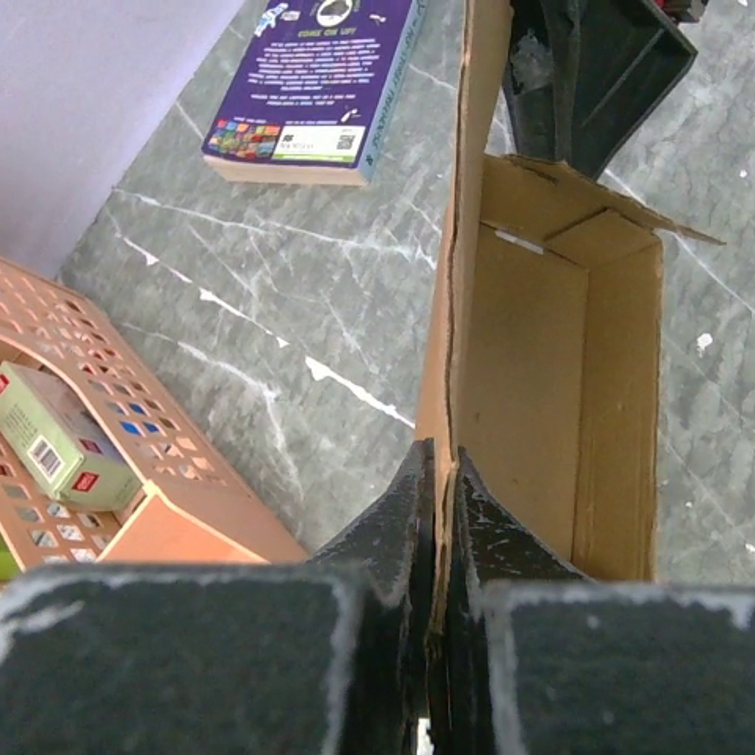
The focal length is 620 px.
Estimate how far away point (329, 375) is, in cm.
38.8
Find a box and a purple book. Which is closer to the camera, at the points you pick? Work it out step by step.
Box: pixel (69, 456), depth: about 36.4 cm
Purple book: pixel (309, 103), depth: about 43.7 cm
Comparison: 36.4 < 43.7
Answer: box
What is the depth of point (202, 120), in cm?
50.7
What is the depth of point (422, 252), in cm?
39.1
